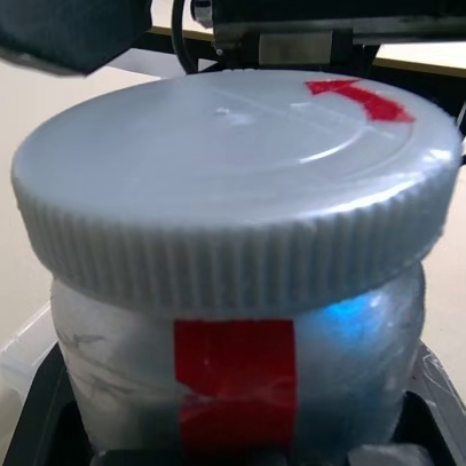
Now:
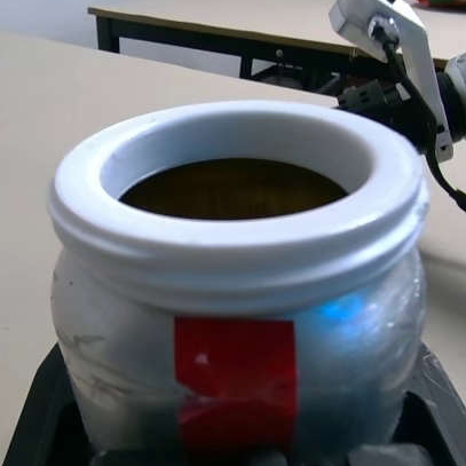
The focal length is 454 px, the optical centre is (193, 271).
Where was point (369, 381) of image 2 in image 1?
on the gripper
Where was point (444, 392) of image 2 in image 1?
on the gripper
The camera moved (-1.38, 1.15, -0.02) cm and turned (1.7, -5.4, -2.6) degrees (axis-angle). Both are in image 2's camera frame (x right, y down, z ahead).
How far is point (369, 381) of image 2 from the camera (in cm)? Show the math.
Same point in image 1: it moves with the camera, so can't triangulate
Depth ≈ 6.1 cm
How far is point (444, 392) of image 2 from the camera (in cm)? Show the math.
Same point in image 1: it moves with the camera, so can't triangulate
Depth ≈ 7.6 cm
